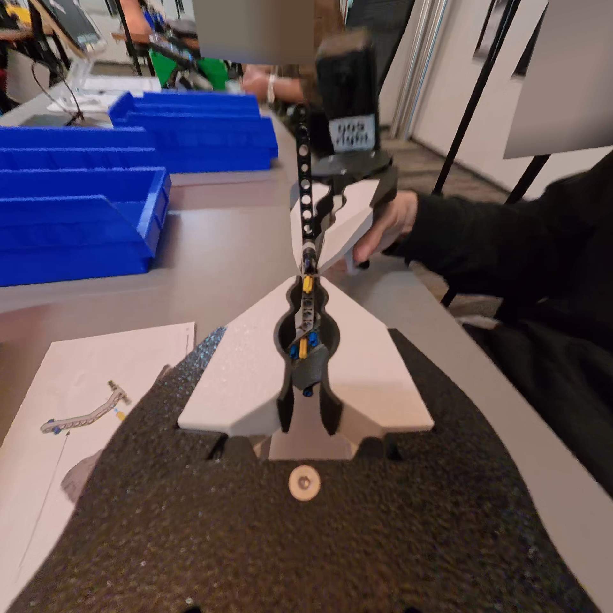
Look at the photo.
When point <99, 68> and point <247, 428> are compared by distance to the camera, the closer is point <247, 428>.
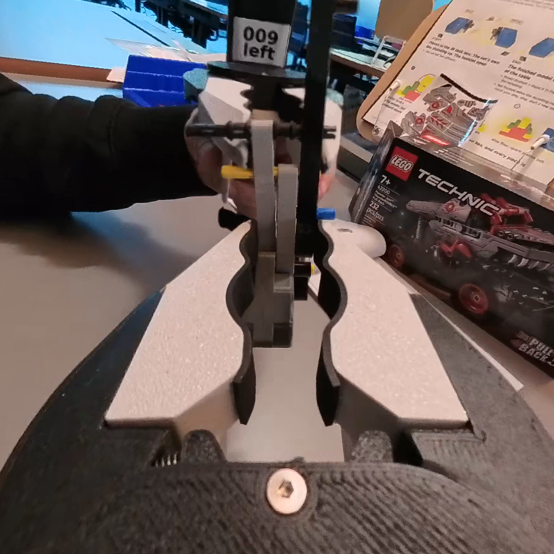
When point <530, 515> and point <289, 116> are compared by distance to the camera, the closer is point <530, 515>.
